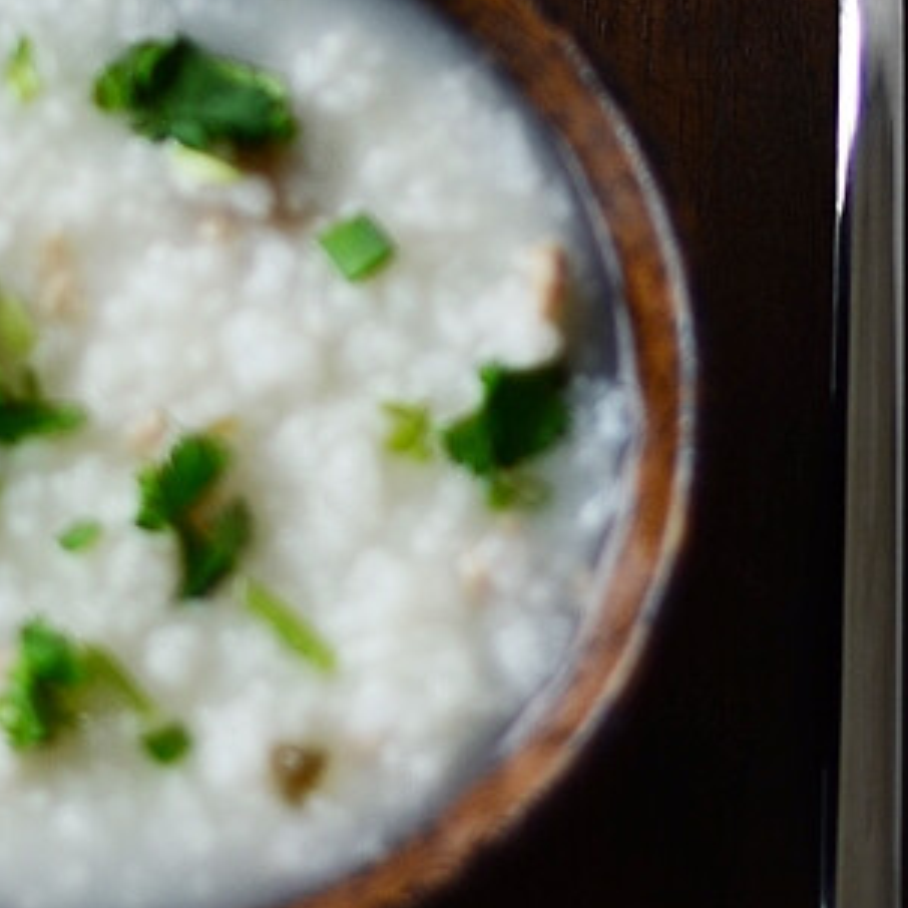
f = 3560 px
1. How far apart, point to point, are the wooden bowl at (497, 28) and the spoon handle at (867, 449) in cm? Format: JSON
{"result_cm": 5.9}
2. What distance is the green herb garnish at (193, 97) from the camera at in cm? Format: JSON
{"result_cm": 35.2}
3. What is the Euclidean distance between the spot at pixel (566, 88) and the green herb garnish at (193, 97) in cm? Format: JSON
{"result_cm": 3.7}
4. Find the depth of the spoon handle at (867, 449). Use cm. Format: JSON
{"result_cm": 36.9}
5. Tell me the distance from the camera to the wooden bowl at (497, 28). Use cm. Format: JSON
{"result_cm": 35.5}
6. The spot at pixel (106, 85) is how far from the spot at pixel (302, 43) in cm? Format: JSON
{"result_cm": 2.0}
